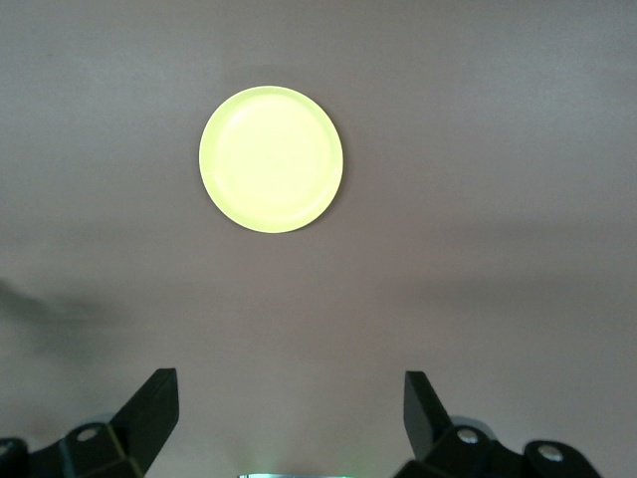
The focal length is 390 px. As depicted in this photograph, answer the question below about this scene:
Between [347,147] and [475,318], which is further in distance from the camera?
[475,318]

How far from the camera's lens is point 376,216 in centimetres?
51.7

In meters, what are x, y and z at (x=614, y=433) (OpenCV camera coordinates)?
(0.444, 0.292, 0.578)

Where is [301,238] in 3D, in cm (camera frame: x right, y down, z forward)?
(-2.7, -0.3, 52.9)

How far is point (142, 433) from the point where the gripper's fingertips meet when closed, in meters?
0.063

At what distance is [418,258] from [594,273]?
24.1 centimetres

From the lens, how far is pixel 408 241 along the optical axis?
1.713 ft

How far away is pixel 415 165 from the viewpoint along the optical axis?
0.498 m

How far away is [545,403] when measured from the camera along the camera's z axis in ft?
1.874

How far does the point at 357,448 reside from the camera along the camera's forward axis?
607 millimetres

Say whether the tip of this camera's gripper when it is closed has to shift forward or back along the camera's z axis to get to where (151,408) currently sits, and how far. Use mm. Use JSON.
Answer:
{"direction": "back", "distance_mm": 38}

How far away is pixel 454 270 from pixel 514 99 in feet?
0.754

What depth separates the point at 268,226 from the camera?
0.517 meters

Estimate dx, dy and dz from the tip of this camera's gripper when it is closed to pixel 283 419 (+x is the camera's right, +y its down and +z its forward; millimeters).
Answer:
(-48, 221, 436)

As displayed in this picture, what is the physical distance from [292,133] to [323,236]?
141mm

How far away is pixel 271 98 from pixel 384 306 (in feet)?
1.042

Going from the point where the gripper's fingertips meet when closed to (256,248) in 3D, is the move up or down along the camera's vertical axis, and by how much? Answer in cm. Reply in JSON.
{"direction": "up", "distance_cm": 4.9}

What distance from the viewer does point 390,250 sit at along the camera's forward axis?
527 mm

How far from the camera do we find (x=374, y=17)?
1.503ft

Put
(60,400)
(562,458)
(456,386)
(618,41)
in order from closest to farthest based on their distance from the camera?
(562,458) < (618,41) < (456,386) < (60,400)

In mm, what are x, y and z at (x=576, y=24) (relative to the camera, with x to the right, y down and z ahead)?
(302, -255, 450)

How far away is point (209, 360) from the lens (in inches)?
22.88

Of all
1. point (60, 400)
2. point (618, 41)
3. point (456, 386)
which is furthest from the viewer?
point (60, 400)

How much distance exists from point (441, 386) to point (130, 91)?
23.47 inches

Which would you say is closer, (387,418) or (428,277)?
(428,277)

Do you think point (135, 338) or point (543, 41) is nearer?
point (543, 41)

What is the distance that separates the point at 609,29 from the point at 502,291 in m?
0.341
